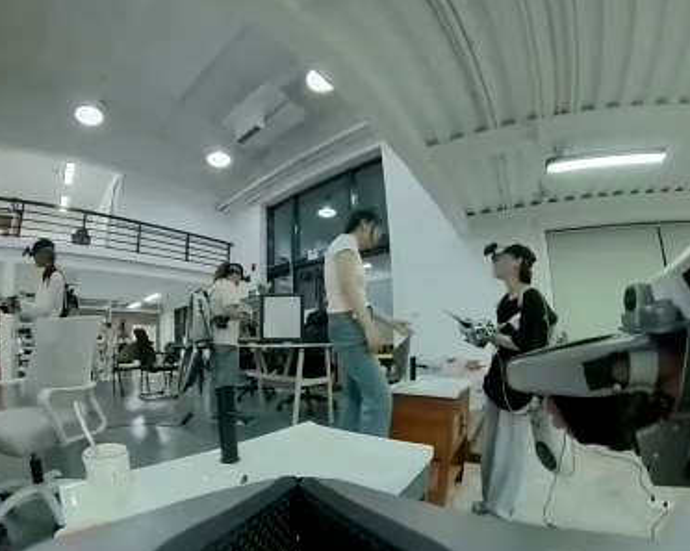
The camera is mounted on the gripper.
Seen from the camera, the spot at pixel [104, 253] lies at a depth of 4.32 meters.
The depth at the spot at pixel [201, 210] is 6.52 meters.
The camera is separated from the spot at pixel [178, 184] by 5.80 meters.
The spot at pixel [149, 295] appears at a camera distance of 5.09 meters.
